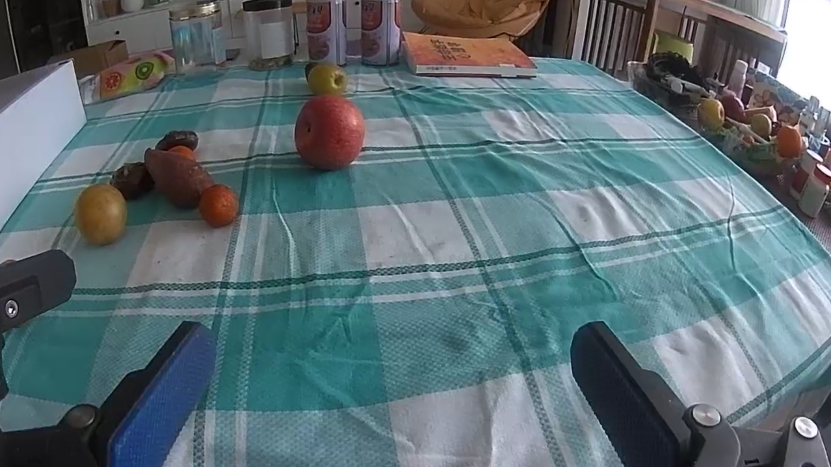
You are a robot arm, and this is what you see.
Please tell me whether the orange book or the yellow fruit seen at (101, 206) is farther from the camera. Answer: the orange book
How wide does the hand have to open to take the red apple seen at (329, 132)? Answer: 6.5 centimetres
